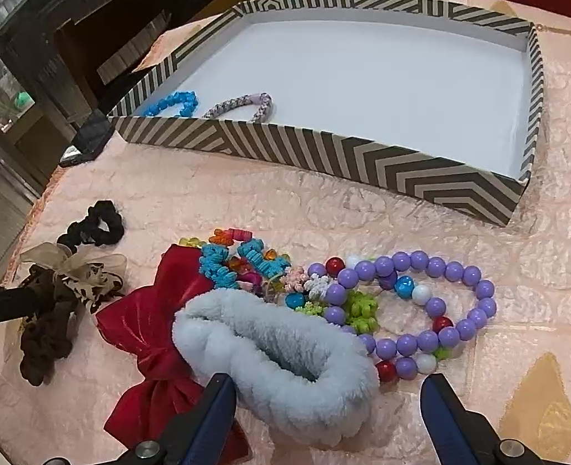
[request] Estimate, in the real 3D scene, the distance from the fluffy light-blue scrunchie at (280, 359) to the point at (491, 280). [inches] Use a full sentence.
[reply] The point at (491, 280) lies at a distance from the fluffy light-blue scrunchie at (280, 359) of about 4.2 inches.
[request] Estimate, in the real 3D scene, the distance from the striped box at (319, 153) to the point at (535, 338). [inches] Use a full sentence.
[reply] The point at (535, 338) lies at a distance from the striped box at (319, 153) of about 5.7 inches.
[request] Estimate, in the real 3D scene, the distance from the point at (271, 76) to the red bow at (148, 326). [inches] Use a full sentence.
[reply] The red bow at (148, 326) lies at a distance from the point at (271, 76) of about 9.0 inches.
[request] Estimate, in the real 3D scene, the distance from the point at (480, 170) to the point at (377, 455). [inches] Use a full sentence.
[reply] The point at (377, 455) lies at a distance from the point at (480, 170) of about 5.2 inches.
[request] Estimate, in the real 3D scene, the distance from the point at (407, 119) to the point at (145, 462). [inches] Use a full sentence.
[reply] The point at (145, 462) lies at a distance from the point at (407, 119) of about 8.9 inches.
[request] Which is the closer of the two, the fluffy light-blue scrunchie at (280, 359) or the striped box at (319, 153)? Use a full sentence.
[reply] Of the fluffy light-blue scrunchie at (280, 359) and the striped box at (319, 153), the lower depth value goes to the fluffy light-blue scrunchie.
